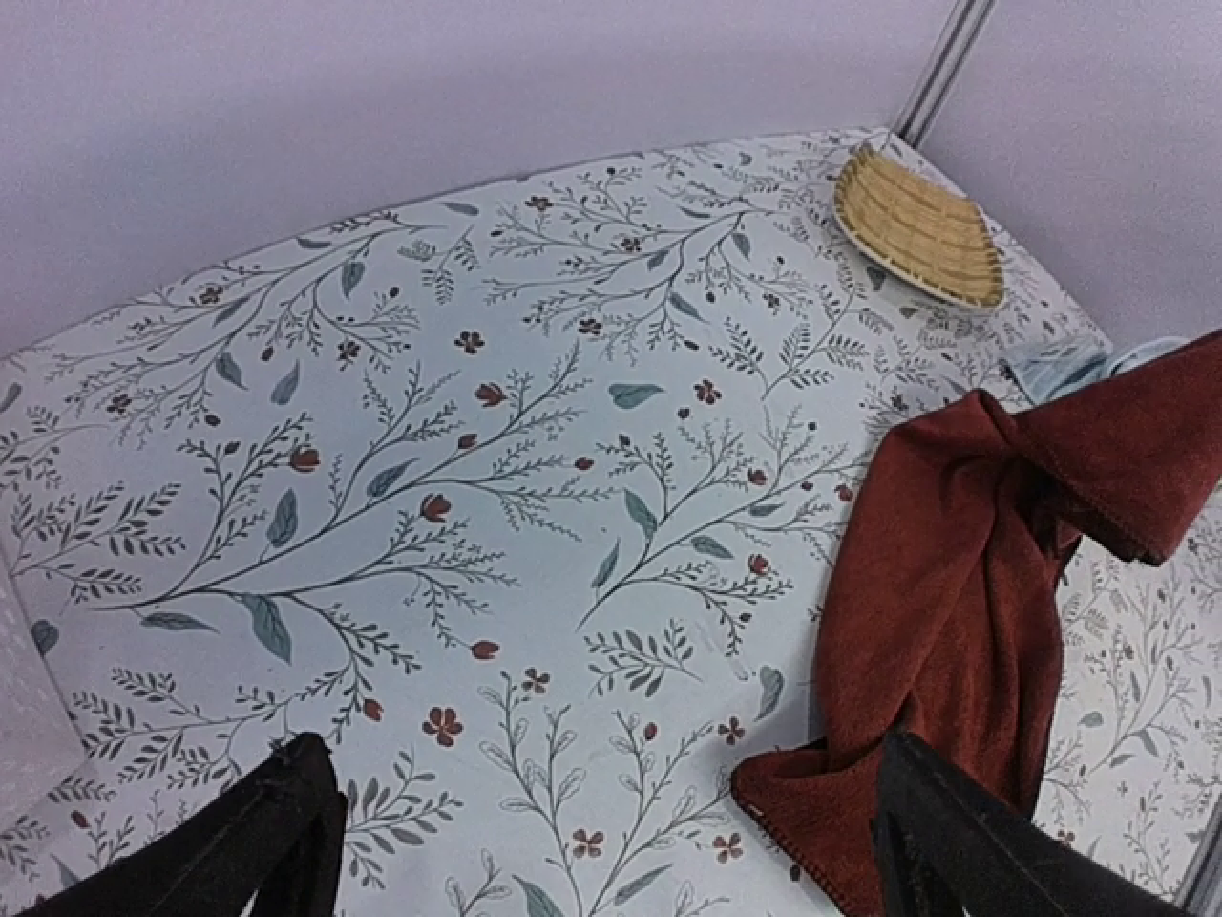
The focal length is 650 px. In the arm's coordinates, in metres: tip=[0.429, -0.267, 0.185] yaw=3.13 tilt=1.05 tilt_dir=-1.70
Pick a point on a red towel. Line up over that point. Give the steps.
Red towel: at (940, 635)
Going straight down, the gripper lands at: (521, 811)
Gap right in the image ≈ 0.219 m
Gap up in the image ≈ 0.082 m
Image right, in the arm's axes = (cos(yaw), sin(yaw)) = (cos(3.13), sin(3.13)) = (-1.000, 0.012)
Image up, in the arm's axes = (-sin(yaw), cos(yaw)) = (-0.012, -1.000)
Move = gap right × image right + gap up × image up = 0.219 × (-1.000, 0.012) + 0.082 × (-0.012, -1.000) = (-0.220, -0.079) m
Target = tip + move = (0.429, -0.267) + (-0.220, -0.079) = (0.209, -0.346) m
Length of the move = √((-0.220)² + (-0.079)²) = 0.234 m
Lined up before the move (within 0.02 m)? 0.234 ≥ 0.02, so no
